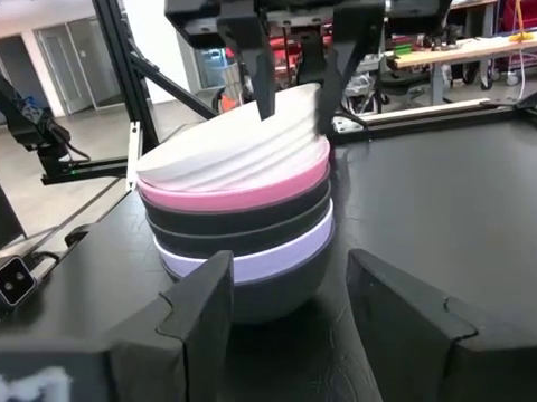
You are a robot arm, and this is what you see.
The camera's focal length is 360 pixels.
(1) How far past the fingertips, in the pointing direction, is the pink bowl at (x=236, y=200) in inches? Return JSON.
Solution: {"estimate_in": 4.2}
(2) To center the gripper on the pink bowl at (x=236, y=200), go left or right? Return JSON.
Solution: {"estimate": "left"}
